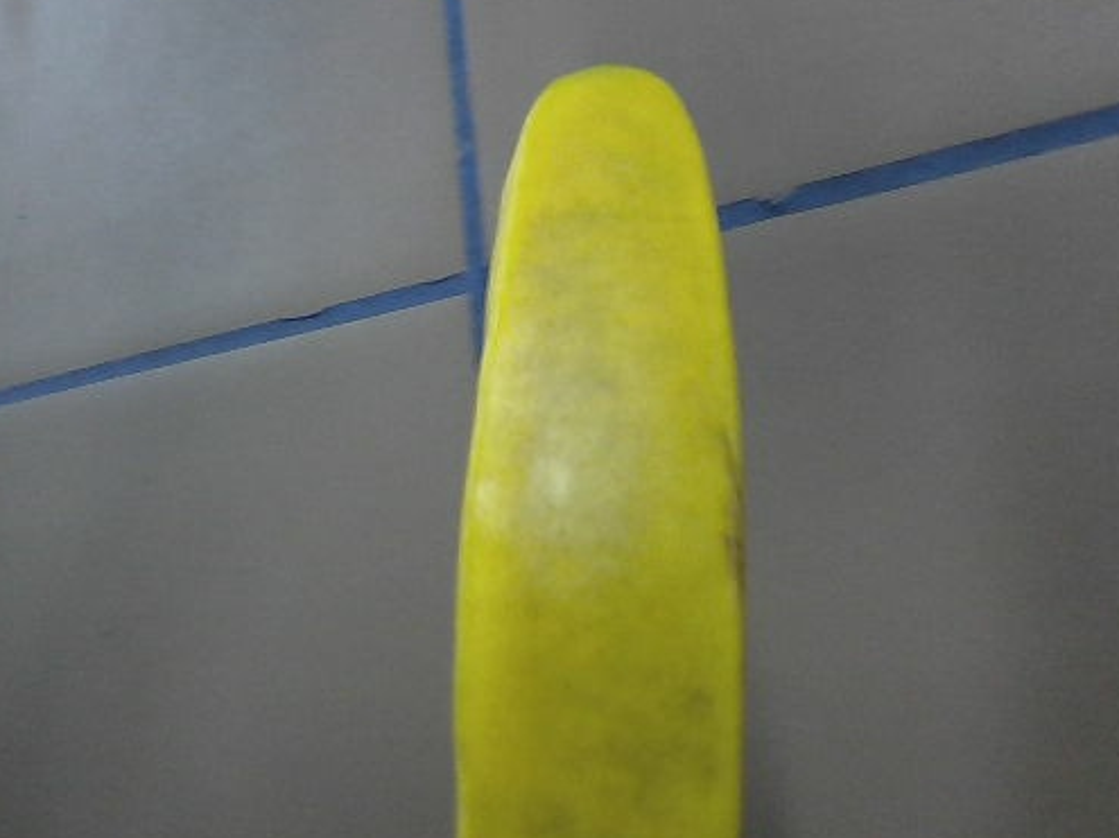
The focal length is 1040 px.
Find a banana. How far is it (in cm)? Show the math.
Position in the image: (602, 538)
Opposite edges: (466, 486), (740, 486)
Size in the image = 740 − 466 = 274 px
True size ≈ 3.5 cm
Depth = focal length × true size / size in the image = 1040 × 3.5 / 274 = 13.3 cm
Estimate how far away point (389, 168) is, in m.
0.49
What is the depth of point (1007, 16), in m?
0.35
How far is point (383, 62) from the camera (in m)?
0.50
